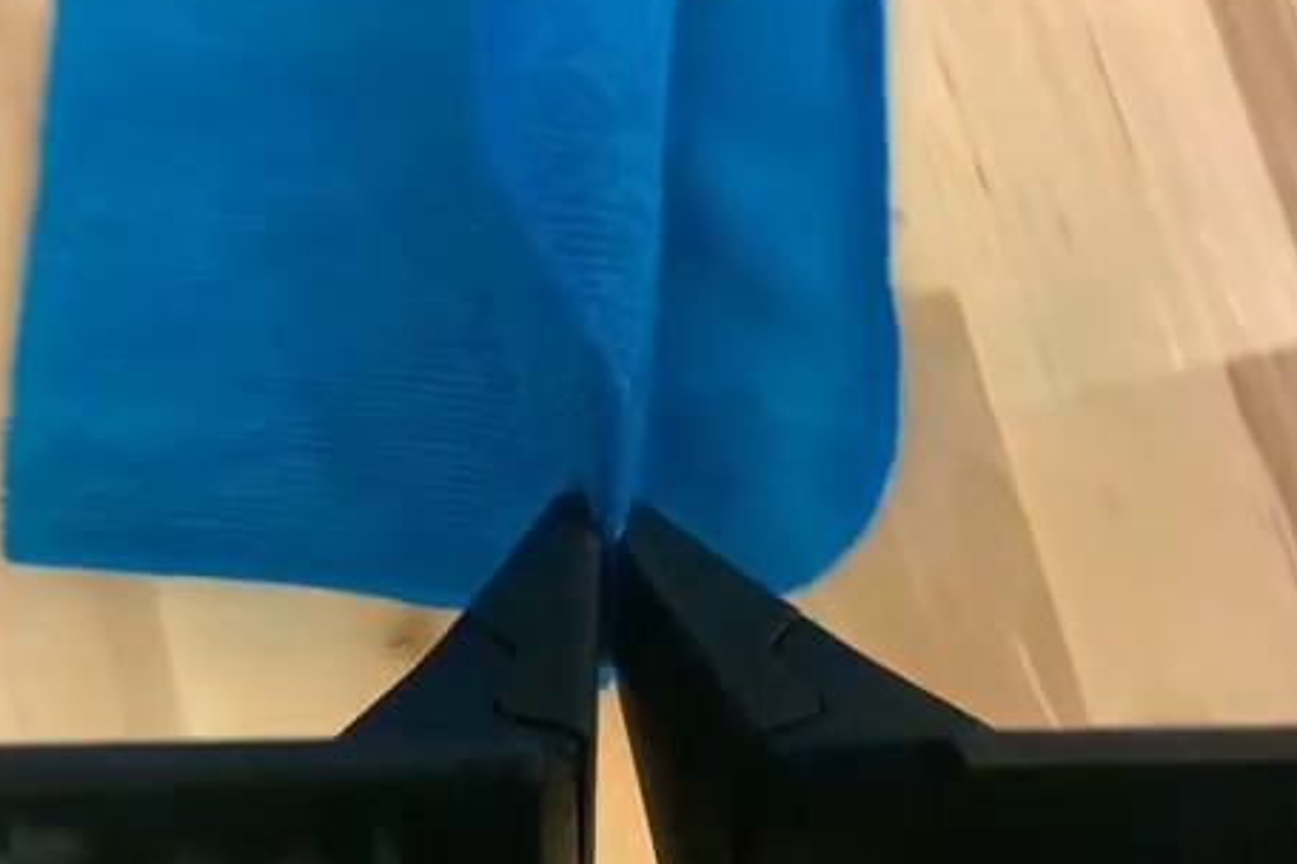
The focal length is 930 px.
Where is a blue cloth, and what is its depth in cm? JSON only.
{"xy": [460, 263], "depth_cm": 14.7}
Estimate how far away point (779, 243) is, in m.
0.137
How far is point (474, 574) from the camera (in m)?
0.142
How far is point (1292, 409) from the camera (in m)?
0.123
